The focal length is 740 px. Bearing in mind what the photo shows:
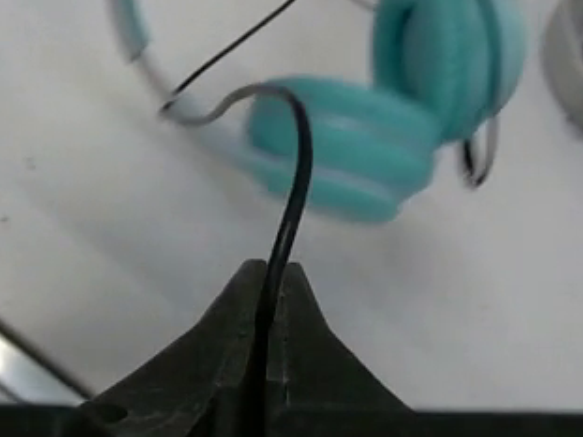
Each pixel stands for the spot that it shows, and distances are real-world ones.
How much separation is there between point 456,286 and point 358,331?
80mm

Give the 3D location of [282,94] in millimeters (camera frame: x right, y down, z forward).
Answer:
(-4, -53, 313)

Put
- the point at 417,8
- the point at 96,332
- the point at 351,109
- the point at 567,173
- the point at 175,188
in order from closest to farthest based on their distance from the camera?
the point at 351,109, the point at 417,8, the point at 96,332, the point at 175,188, the point at 567,173

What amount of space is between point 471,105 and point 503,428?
0.309 m

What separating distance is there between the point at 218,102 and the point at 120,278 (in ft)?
0.474

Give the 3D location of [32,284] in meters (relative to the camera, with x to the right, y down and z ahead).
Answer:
(-0.147, 0.037, 0.421)

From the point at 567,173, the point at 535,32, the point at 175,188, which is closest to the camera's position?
the point at 175,188

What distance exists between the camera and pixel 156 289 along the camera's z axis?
439 mm

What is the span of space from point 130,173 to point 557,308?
0.995 feet

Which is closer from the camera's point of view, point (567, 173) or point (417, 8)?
point (417, 8)

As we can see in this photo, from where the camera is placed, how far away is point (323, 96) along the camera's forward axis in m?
0.312

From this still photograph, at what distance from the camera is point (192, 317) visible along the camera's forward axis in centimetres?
43.8

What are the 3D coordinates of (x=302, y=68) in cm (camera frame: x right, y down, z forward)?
(0.8, -11.1, 54.1)

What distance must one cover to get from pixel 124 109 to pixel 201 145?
0.056 metres

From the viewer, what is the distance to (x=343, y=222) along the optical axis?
1.615 feet

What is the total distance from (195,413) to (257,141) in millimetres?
259

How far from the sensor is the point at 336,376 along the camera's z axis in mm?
88

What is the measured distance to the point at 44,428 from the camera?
0.110ft

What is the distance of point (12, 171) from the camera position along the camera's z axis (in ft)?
1.466

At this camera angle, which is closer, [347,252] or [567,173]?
[347,252]

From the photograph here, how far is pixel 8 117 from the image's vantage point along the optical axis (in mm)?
462

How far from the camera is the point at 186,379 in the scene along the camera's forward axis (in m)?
0.087

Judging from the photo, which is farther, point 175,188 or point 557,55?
point 557,55
